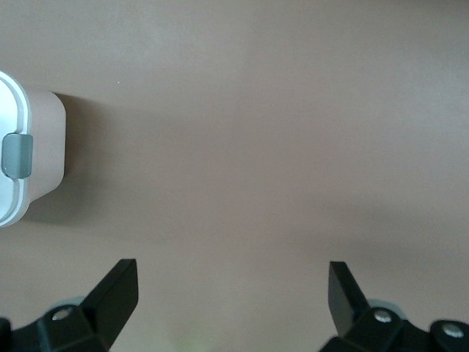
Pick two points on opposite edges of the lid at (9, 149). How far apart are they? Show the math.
Actual span ≈ 21.5 cm
Edges: (9, 77), (9, 222)
Span in the image = 222 - 77 = 145 px
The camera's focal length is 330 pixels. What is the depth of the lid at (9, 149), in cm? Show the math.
Depth = focal length × actual span / span in the image = 330 × 21.5 / 145 = 48.9 cm
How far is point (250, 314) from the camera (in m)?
0.667
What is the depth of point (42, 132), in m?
0.522
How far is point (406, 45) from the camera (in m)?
0.583
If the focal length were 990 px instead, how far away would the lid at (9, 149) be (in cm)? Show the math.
Depth = focal length × actual span / span in the image = 990 × 21.5 / 145 = 146.8 cm
